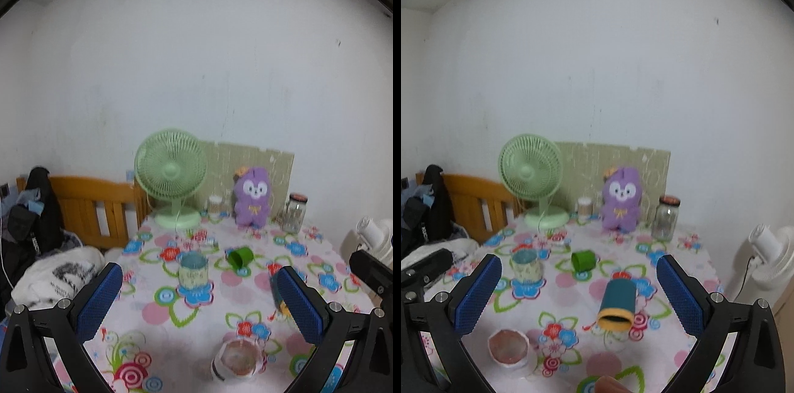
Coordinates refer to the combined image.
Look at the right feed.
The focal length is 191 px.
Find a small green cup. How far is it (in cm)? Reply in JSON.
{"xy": [583, 260], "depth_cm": 44.1}
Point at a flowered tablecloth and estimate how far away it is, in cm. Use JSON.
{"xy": [568, 303], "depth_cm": 36.0}
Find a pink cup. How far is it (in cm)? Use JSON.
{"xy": [510, 349], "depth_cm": 19.4}
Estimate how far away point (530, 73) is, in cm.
63.5
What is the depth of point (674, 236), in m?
0.612
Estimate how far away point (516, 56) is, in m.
0.616
